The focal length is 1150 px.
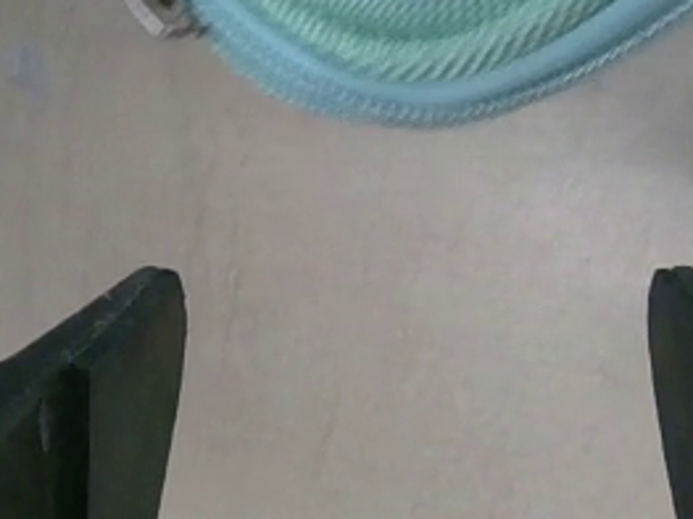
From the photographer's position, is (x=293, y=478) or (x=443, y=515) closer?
(x=443, y=515)

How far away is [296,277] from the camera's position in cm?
27.3

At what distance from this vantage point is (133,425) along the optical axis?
0.418ft

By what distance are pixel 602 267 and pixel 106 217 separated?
5.14 inches

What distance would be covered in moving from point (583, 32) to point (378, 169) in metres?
0.129

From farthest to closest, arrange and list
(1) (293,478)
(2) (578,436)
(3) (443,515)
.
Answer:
(1) (293,478) → (3) (443,515) → (2) (578,436)

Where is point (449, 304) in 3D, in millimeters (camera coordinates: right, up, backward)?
(23, -10, -254)

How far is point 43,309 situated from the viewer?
321 mm

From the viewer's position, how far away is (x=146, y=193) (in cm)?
28.6

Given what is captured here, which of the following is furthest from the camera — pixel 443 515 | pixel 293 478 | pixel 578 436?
pixel 293 478

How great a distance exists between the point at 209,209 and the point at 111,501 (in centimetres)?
16.2

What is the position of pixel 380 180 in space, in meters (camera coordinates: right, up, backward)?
(0.008, 0.017, -0.250)

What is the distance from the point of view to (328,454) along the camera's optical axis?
29.0 cm

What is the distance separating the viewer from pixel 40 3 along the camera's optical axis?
27.9 centimetres

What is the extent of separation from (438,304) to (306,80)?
120 mm

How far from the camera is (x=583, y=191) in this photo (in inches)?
8.95

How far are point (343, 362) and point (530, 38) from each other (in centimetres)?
16.1

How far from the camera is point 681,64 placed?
0.680ft

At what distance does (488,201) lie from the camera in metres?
0.239

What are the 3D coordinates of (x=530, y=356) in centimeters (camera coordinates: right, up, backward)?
(4.0, -2.1, -24.9)

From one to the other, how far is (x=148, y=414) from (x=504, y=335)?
12.9 cm
